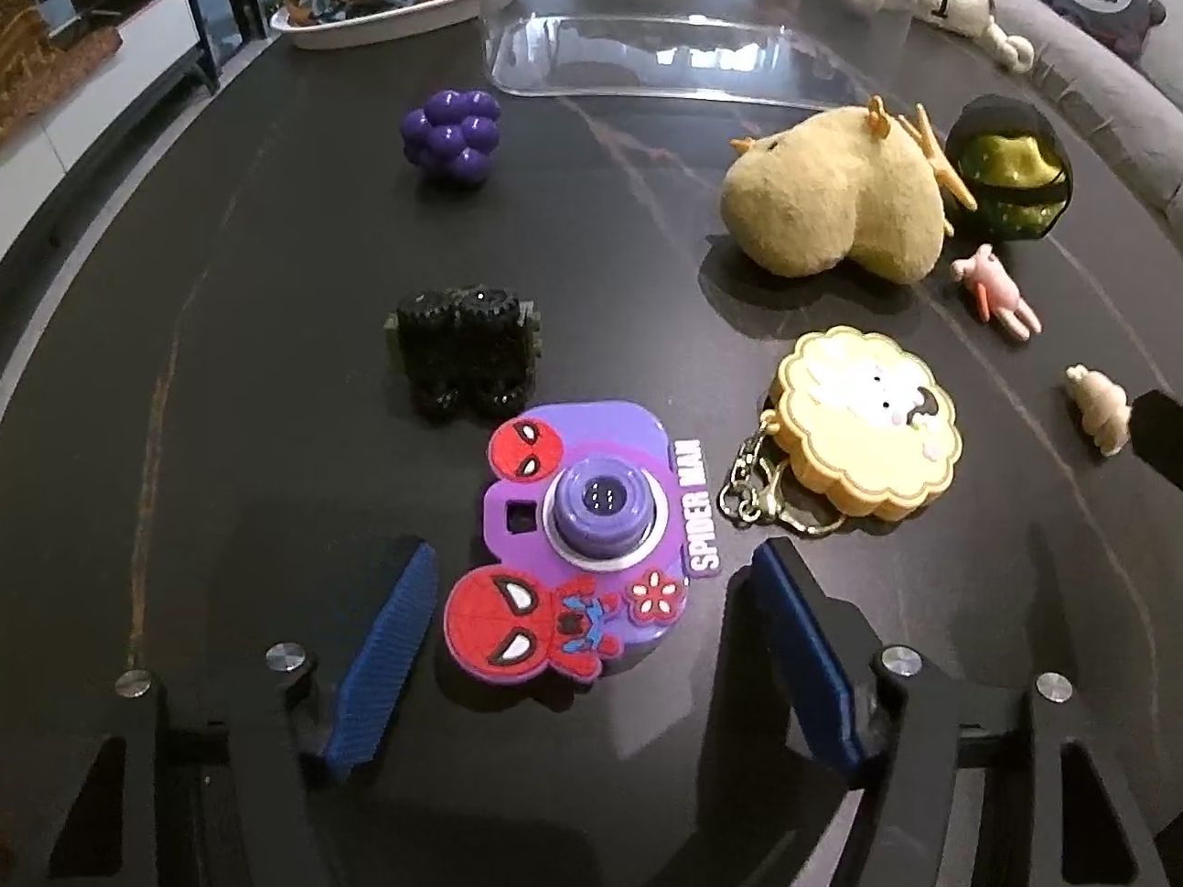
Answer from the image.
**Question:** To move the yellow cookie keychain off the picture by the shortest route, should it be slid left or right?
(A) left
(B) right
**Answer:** B

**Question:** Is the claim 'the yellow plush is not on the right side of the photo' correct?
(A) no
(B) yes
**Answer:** A

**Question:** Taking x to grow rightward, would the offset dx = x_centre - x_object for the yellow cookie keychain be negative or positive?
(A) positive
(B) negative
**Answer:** B

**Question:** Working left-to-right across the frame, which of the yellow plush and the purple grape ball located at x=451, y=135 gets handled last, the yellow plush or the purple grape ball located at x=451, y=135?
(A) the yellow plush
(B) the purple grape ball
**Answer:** A

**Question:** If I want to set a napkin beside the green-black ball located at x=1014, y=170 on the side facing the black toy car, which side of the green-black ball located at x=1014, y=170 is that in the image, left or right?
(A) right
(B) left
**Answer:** B

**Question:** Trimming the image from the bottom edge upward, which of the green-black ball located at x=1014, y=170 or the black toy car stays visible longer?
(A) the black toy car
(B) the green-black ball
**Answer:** B

